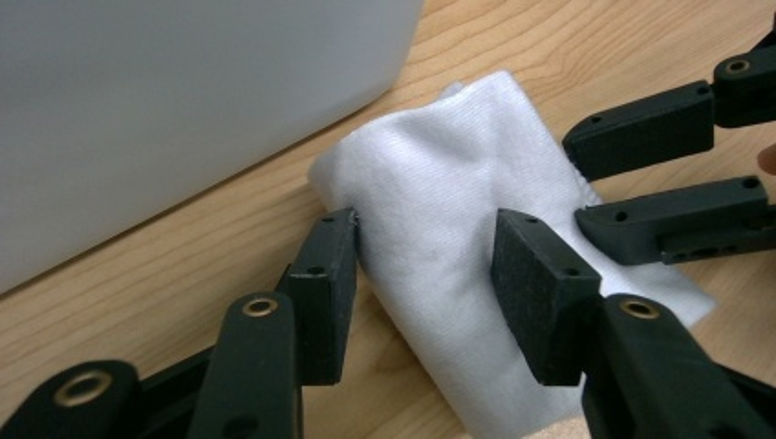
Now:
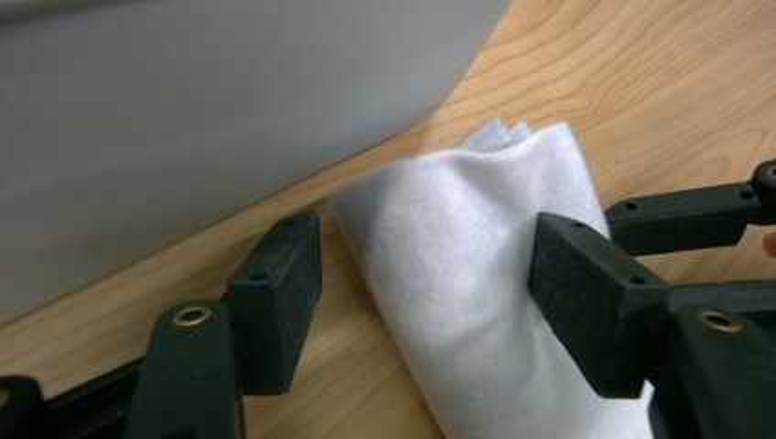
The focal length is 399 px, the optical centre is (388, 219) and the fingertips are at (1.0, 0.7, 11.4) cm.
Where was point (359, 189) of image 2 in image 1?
[322, 159]
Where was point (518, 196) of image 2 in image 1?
[467, 144]
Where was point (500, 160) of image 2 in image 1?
[437, 108]
